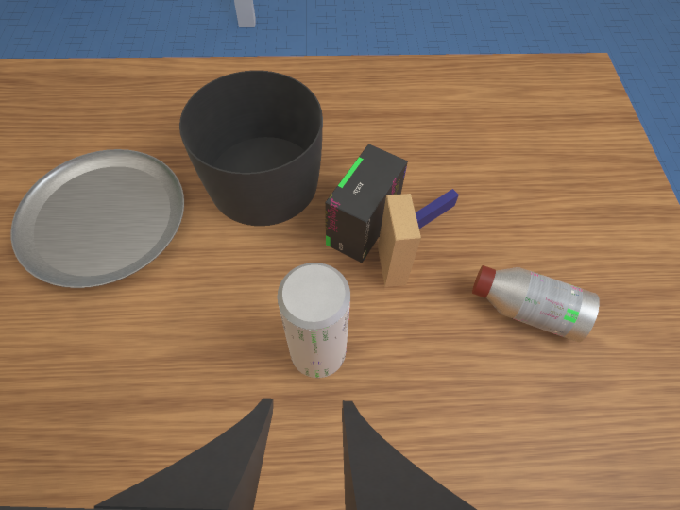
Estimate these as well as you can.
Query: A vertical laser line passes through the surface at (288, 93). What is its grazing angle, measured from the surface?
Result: Approximately 2°
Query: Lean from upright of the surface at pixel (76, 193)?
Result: Approximately 90°
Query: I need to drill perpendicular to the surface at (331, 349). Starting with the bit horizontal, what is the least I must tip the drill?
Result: Approximately 0°
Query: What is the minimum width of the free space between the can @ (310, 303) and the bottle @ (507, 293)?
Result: Approximately 133 millimeters
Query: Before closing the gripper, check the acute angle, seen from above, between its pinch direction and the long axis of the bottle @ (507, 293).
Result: Approximately 21°
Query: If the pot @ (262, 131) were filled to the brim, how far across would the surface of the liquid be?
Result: Approximately 138 millimeters
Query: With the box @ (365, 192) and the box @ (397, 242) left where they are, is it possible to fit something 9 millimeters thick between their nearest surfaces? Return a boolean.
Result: False
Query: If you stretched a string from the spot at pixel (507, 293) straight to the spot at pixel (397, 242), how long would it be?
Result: Approximately 121 millimeters
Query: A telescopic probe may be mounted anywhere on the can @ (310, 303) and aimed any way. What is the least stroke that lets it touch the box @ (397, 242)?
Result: Approximately 70 millimeters
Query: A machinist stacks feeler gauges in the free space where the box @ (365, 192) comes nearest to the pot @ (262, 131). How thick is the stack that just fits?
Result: Approximately 38 millimeters
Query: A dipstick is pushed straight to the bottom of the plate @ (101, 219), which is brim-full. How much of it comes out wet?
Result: Approximately 10 millimeters
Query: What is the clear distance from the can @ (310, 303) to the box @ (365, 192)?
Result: Approximately 80 millimeters
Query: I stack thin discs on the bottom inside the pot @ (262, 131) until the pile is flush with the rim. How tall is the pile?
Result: Approximately 92 millimeters
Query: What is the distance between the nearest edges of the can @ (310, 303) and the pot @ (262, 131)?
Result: Approximately 120 millimeters
